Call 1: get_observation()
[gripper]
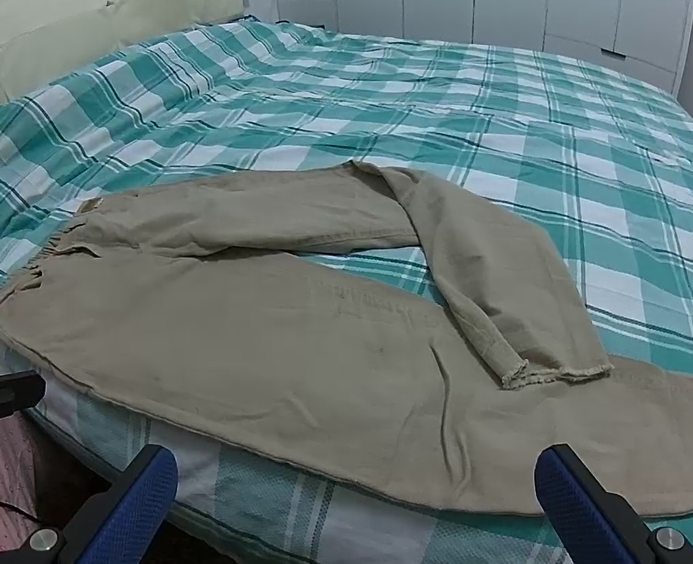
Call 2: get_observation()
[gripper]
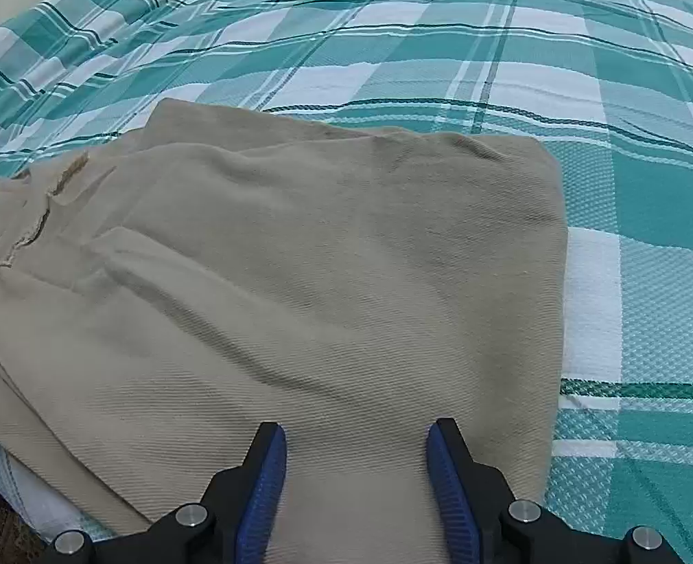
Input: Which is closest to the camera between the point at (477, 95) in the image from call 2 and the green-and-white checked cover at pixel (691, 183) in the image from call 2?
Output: the green-and-white checked cover at pixel (691, 183) in the image from call 2
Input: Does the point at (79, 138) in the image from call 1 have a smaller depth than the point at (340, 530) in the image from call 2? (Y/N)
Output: N
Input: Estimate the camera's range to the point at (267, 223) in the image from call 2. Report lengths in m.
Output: 0.174 meters
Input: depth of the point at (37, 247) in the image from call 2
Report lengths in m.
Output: 0.225 meters
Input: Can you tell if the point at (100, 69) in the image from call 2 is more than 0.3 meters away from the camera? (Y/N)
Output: Y
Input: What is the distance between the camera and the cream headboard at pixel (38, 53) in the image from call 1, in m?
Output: 0.811 meters
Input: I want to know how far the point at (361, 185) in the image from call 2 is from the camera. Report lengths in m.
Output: 0.180 meters
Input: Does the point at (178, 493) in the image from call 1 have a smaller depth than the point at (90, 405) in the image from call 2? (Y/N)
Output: N
